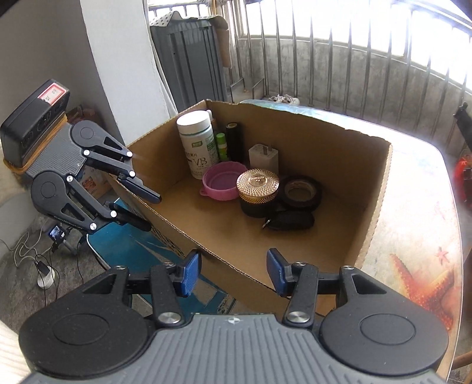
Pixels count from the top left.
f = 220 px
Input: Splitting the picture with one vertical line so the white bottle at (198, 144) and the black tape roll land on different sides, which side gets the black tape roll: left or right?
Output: right
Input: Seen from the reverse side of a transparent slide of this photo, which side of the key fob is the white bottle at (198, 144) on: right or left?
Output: right
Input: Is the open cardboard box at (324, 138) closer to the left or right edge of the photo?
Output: right
